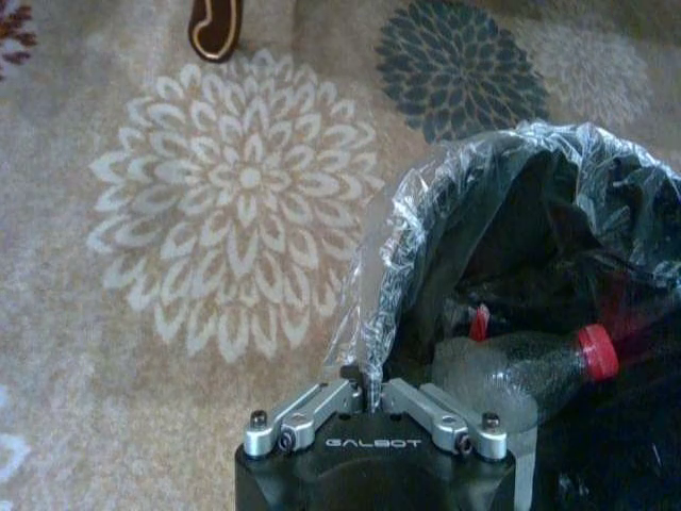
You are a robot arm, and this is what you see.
nearest pick (pixel (97, 79), pixel (242, 311)): pixel (242, 311)
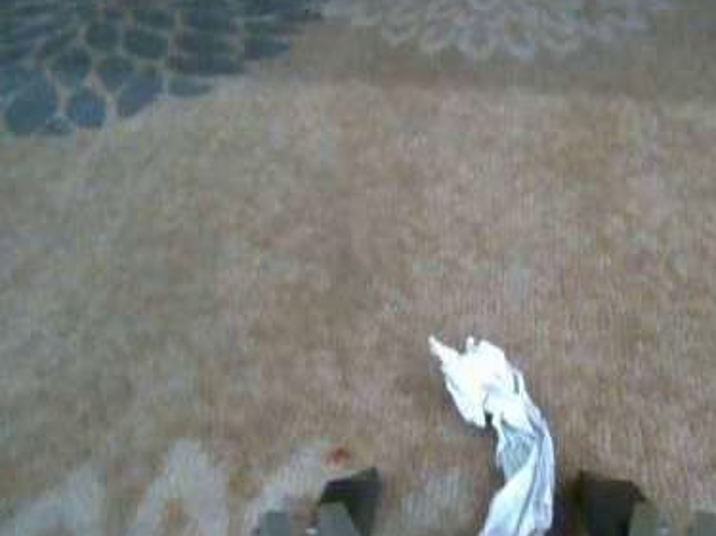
nearest pick (pixel (285, 430), pixel (306, 205)): pixel (285, 430)
